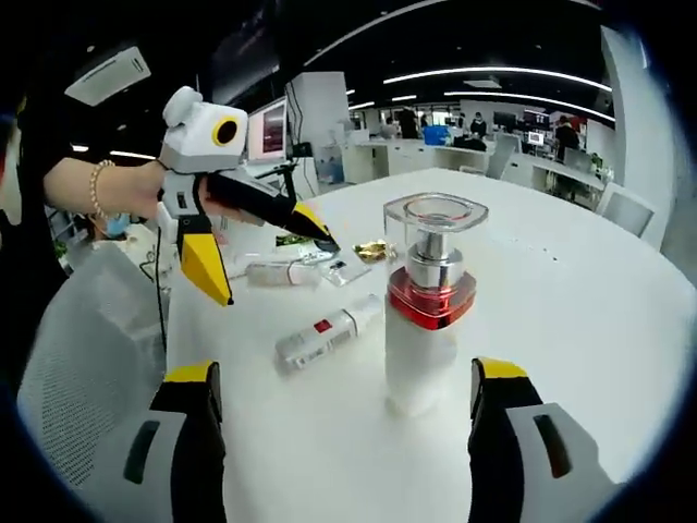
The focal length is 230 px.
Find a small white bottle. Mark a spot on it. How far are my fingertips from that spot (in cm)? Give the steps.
Where the fingertips would meet: at (364, 356), depth ≈ 12.8 cm
Small white bottle: at (306, 345), depth ≈ 20.7 cm
Ahead = object depth - fingertip depth = 20.7 - 12.8 = 7.9 cm
Right of the fingertips ≈ -4.8 cm
Down from the fingertips ≈ 2.4 cm
Distance = √(ahead² + right² + down²) = √(7.9² + (-4.8)² + 2.4²) = 9.6 cm
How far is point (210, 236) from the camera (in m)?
0.130
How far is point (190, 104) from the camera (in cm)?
12.6
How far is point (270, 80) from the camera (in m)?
0.532
